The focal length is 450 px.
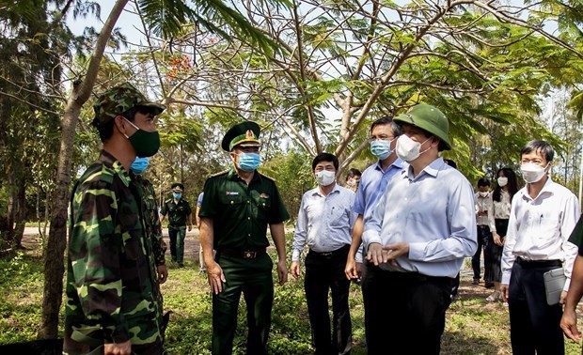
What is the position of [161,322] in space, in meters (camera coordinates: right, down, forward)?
(-0.67, 0.75, 2.32)

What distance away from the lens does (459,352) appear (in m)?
4.41

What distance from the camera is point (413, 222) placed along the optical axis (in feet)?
7.98

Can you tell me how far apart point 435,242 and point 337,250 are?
176 cm

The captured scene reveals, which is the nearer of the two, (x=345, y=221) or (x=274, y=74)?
(x=345, y=221)

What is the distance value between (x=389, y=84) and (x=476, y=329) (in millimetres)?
3110

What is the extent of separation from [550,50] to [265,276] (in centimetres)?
389

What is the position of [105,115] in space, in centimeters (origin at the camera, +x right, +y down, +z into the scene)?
(-85, -29, 206)

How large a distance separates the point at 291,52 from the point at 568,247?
4258 millimetres

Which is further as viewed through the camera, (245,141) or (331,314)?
(331,314)

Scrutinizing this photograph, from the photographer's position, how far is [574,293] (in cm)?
219

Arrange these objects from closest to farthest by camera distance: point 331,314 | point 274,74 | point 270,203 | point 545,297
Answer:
point 545,297
point 270,203
point 331,314
point 274,74

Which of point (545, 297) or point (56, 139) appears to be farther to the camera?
point (56, 139)

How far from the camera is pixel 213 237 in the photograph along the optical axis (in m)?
3.42

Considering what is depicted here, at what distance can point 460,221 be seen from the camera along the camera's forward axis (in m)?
2.34

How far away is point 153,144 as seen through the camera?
86.2 inches

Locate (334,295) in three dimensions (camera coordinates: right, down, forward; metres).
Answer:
(0.38, 1.04, 3.96)

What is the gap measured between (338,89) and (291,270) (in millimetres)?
2150

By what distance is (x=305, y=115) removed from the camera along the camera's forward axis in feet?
24.5

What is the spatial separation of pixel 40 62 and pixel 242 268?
25.1ft

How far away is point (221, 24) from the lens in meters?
2.46

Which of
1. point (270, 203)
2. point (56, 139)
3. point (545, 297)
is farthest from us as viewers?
point (56, 139)

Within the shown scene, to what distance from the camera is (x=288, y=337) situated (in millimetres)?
4531
